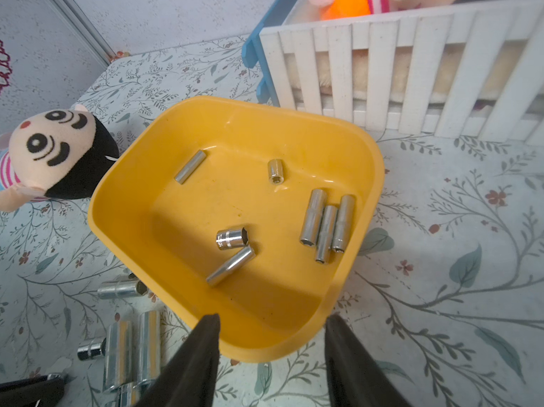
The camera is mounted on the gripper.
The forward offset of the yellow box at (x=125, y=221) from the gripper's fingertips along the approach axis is 14.6 cm.
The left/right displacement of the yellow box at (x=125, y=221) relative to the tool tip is 15.2 cm to the left.
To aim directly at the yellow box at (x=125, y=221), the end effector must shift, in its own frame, down.
